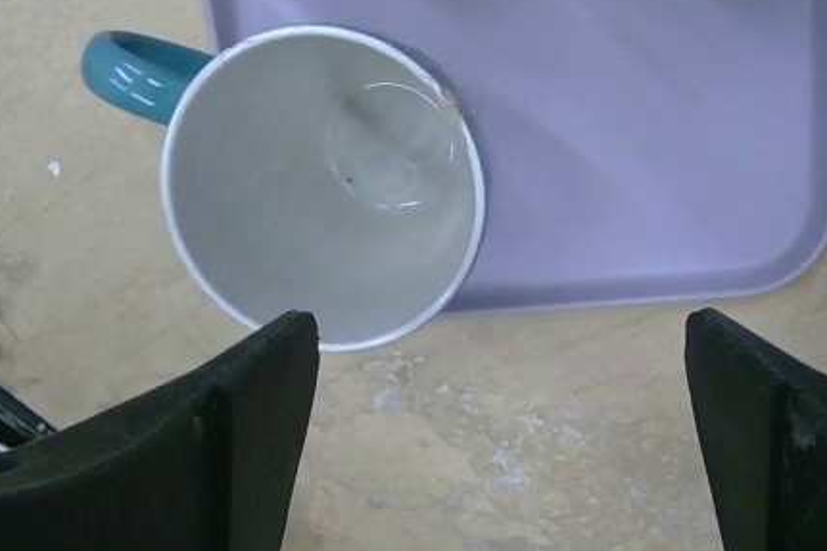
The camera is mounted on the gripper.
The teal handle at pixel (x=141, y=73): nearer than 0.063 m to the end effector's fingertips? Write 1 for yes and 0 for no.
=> 0
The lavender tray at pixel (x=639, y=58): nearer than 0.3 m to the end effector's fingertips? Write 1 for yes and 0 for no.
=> 1
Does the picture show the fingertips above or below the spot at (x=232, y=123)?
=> below
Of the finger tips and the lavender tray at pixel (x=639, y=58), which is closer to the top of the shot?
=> the lavender tray at pixel (x=639, y=58)
